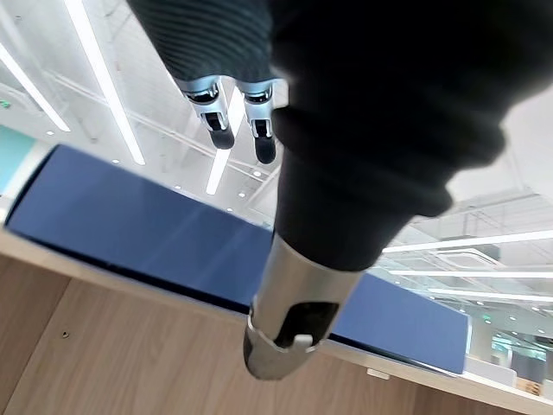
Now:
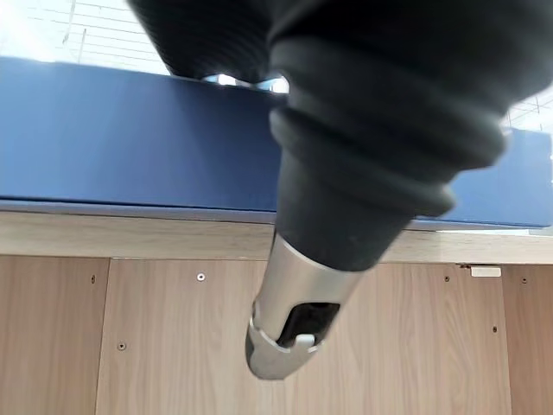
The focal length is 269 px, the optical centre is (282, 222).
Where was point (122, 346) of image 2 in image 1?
[65, 334]
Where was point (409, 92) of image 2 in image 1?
on the gripper
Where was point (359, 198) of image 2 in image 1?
on the gripper
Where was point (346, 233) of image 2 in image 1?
on the gripper
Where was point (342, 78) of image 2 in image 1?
on the gripper
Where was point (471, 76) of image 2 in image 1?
on the gripper
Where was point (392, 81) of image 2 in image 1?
on the gripper
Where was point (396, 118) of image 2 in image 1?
on the gripper
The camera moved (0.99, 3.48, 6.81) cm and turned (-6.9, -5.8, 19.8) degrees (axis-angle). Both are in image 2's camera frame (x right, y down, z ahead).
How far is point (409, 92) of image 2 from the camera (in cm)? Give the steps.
Same point in image 1: it moves with the camera, so can't triangulate
Depth ≈ 4.6 cm
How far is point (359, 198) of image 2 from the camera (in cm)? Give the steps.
Same point in image 1: it moves with the camera, so can't triangulate
Depth ≈ 5.6 cm
